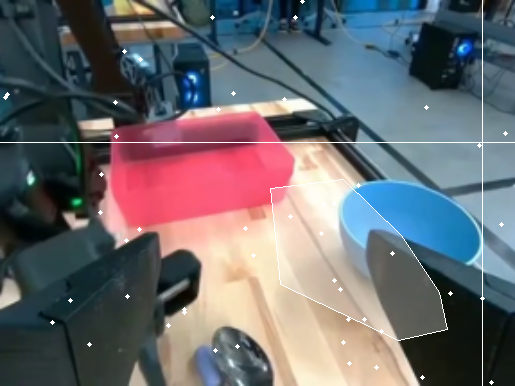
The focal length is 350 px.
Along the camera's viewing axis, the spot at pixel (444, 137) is 2.517 metres out.
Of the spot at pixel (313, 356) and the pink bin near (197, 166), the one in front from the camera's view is the spot at pixel (313, 356).
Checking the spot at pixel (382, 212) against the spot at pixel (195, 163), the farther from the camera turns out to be the spot at pixel (195, 163).
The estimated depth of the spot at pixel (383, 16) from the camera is 5.016 metres.
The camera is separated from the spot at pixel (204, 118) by 0.607 metres.
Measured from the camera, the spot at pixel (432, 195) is 0.439 metres away.
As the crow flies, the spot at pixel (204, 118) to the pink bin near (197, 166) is 0.087 metres.
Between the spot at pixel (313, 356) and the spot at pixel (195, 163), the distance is 0.371 metres.
